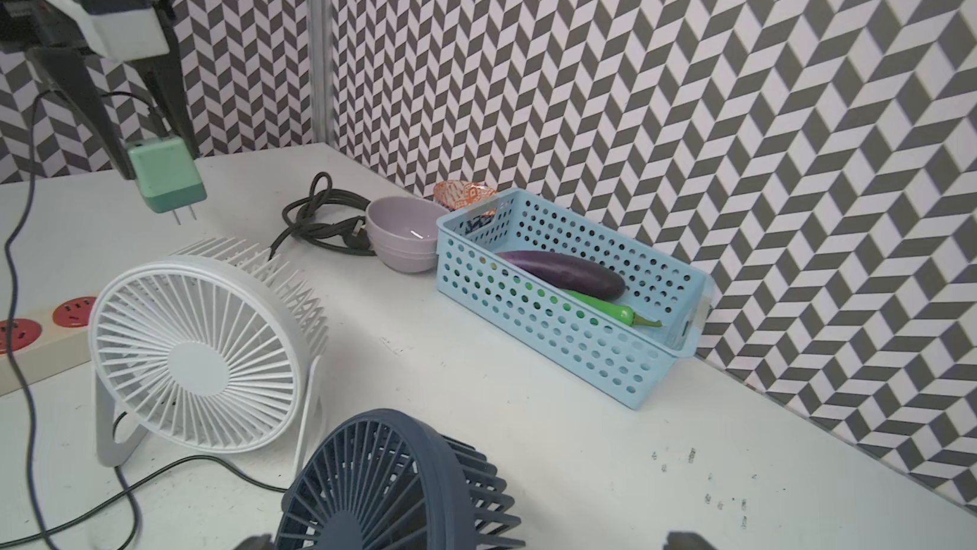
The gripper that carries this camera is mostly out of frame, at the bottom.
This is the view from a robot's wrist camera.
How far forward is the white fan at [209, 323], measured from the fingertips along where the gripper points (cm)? 15.2 centimeters
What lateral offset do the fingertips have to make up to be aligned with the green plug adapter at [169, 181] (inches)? Left by 8.8 inches
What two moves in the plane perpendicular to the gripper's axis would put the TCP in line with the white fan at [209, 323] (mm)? Left by 146 millimeters / down by 25 millimeters
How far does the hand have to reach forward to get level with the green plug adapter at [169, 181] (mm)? 267 millimeters
